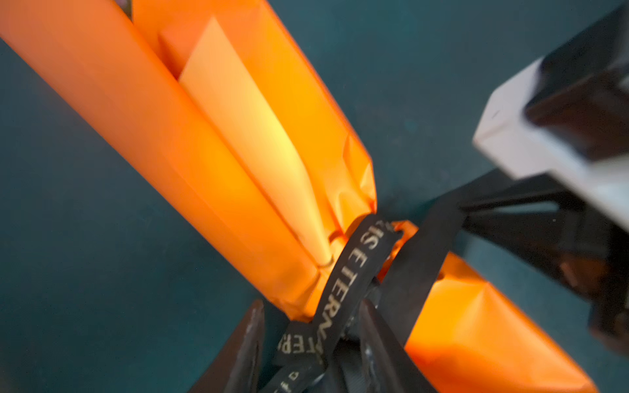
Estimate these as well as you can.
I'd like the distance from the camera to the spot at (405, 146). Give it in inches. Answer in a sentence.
The camera sees the spot at (405, 146) at a depth of 7.9 inches.
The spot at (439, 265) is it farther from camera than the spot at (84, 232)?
No.
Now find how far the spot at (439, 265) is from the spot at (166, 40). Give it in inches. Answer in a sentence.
The spot at (439, 265) lies at a distance from the spot at (166, 40) of about 8.3 inches.
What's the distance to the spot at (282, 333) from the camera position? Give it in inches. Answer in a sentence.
The range from the camera to the spot at (282, 333) is 6.5 inches.
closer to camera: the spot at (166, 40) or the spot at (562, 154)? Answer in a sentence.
When the spot at (166, 40) and the spot at (562, 154) are compared by distance to the camera, the closer is the spot at (562, 154).
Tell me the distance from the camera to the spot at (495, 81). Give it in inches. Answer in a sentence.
Measured from the camera, the spot at (495, 81) is 8.8 inches away.
